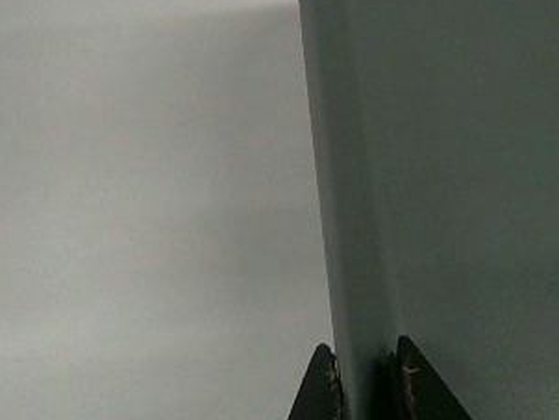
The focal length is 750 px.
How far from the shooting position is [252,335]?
17.9 centimetres

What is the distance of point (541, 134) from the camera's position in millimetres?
119

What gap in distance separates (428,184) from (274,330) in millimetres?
74

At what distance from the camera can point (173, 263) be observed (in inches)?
7.53

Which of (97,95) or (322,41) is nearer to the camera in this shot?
(322,41)

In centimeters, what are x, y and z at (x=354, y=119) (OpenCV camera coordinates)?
(1.2, -1.5, 12.2)

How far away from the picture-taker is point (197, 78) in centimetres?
21.3

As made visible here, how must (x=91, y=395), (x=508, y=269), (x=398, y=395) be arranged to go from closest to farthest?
(x=398, y=395) → (x=508, y=269) → (x=91, y=395)

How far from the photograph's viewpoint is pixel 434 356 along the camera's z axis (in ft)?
0.342

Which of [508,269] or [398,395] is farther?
[508,269]

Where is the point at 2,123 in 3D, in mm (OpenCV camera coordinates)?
(-78, -25, 211)

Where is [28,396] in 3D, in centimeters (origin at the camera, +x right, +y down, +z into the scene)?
(-5.8, 4.3, 17.4)

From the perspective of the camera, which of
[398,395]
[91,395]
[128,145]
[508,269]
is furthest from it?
[128,145]

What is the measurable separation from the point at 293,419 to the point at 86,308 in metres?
0.116

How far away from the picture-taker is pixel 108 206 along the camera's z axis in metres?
0.198

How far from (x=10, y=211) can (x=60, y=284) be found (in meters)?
0.026

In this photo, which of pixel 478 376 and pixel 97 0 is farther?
pixel 97 0

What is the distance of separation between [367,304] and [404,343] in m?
0.017

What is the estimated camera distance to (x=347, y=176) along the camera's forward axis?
115 millimetres

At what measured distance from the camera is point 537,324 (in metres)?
0.105

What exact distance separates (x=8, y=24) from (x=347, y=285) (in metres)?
0.168

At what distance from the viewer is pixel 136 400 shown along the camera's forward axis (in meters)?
0.176

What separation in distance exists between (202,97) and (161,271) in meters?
0.052
